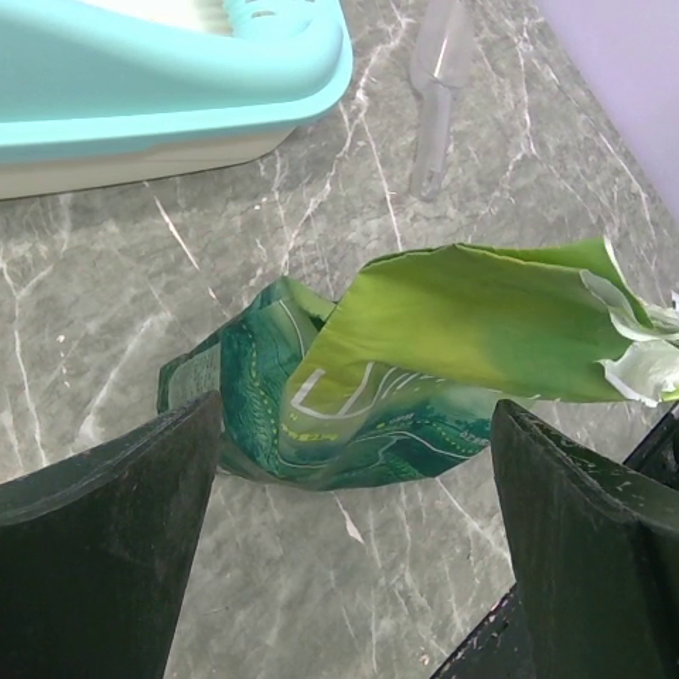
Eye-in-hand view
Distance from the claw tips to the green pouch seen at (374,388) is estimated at 69 millimetres.
